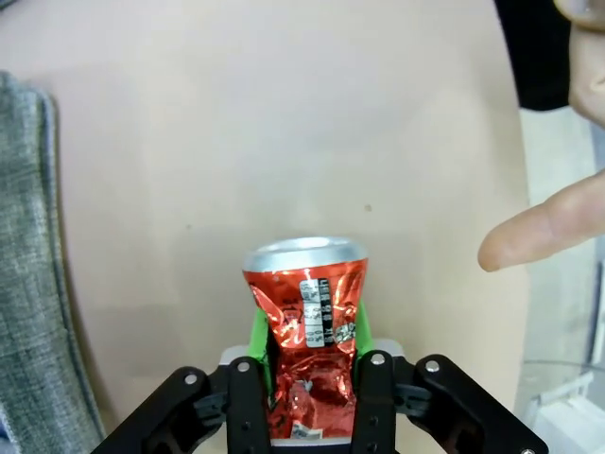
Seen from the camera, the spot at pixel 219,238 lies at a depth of 15.9 centimeters.
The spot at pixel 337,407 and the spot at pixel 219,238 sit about 9.2 centimeters from each other.
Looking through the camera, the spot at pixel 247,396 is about 8.9 centimeters away.
